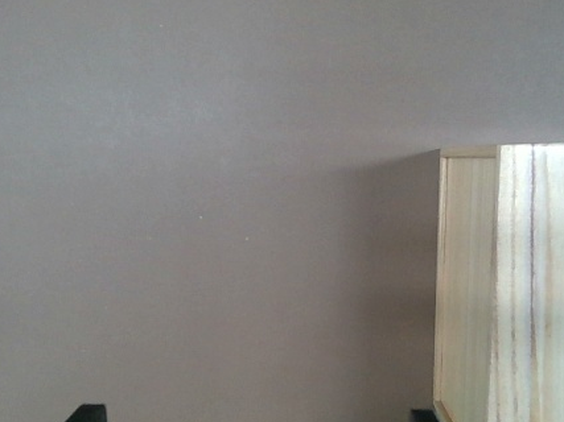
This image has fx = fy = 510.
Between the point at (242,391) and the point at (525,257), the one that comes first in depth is the point at (525,257).
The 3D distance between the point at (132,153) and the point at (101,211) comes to 0.088m.
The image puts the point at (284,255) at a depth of 0.668m.
